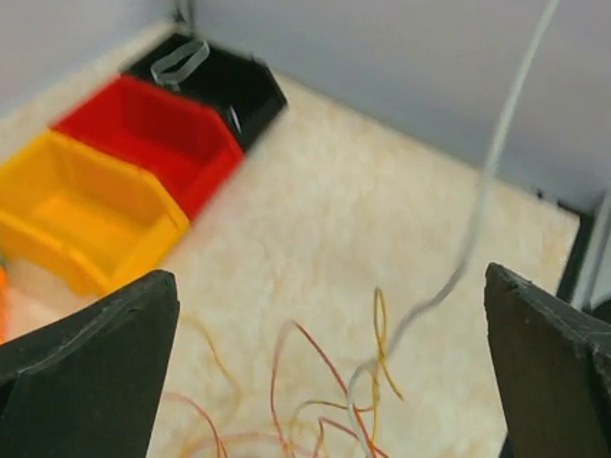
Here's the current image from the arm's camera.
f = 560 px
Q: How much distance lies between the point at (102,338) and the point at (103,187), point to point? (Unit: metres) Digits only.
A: 0.553
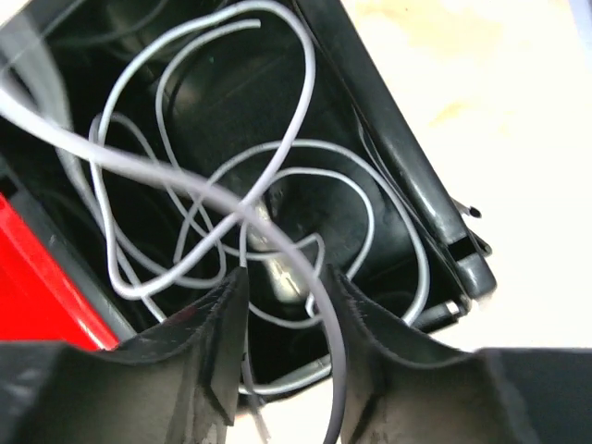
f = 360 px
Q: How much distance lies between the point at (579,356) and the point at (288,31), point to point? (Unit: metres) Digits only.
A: 0.164
